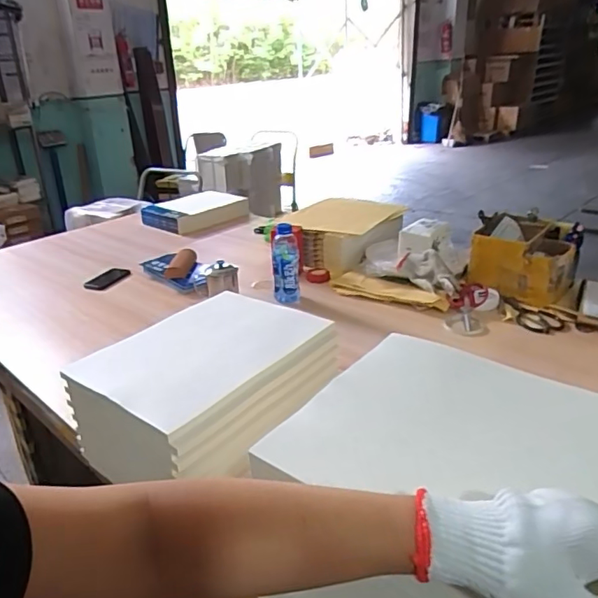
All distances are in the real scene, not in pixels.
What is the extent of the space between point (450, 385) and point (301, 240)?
3.486 ft

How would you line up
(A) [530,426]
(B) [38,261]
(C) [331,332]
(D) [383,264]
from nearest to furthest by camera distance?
(A) [530,426] → (C) [331,332] → (D) [383,264] → (B) [38,261]

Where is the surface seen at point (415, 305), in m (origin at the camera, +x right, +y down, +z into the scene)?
(0.280, 0.018, 1.305)

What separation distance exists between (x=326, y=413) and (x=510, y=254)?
0.95 m

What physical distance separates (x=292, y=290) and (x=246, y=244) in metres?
0.49

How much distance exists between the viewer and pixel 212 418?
67.9 centimetres

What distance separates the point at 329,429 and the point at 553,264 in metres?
0.96

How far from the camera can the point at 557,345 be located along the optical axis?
3.786 feet

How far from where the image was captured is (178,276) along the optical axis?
57.58 inches

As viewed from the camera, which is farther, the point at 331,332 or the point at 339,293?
the point at 339,293

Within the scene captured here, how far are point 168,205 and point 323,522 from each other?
77.27 inches

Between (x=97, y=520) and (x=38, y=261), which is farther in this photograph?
(x=38, y=261)

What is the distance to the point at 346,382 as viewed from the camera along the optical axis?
54.1 cm

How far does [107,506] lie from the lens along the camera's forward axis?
326 mm

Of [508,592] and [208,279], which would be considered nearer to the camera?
[508,592]

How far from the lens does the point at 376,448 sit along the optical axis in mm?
491

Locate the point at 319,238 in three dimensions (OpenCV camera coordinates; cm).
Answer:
(5.3, -17.5, 151.9)

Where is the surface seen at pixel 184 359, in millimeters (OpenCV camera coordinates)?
(-178, 93, 793)

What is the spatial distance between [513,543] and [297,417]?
0.745 ft

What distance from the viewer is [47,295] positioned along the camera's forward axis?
4.807 feet

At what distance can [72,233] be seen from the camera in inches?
77.99

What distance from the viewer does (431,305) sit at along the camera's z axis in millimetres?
1294

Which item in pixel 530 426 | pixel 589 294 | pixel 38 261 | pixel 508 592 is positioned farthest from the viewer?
pixel 38 261
